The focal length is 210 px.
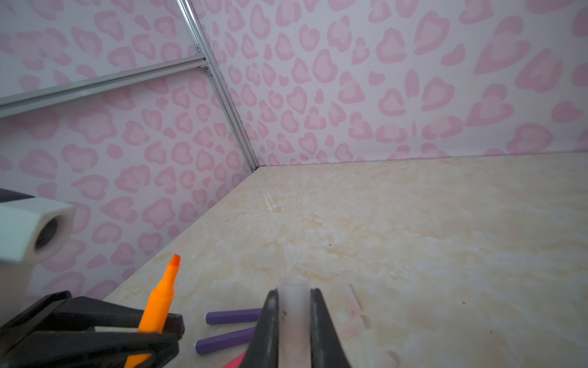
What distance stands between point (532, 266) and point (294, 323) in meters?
0.316

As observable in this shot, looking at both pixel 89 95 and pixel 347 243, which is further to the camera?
pixel 89 95

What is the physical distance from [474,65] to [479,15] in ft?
0.240

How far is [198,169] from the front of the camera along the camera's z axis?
2.359 ft

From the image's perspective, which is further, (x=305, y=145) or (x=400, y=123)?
(x=305, y=145)

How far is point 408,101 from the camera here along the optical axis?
0.473 meters

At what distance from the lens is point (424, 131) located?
486 mm

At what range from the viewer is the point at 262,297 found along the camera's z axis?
1.064 ft

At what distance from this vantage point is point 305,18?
505 mm

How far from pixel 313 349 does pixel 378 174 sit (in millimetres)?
475

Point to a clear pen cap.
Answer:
[293,315]

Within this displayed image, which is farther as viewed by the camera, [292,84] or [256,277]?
[292,84]

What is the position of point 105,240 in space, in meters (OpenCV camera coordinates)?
(-0.486, 0.135, 0.534)

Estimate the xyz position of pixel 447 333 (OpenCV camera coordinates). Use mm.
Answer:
(161, 144, 213)

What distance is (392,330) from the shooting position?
23.1cm

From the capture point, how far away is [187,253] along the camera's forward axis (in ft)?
1.631

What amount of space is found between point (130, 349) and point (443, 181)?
0.487 m

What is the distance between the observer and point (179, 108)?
2.176 feet
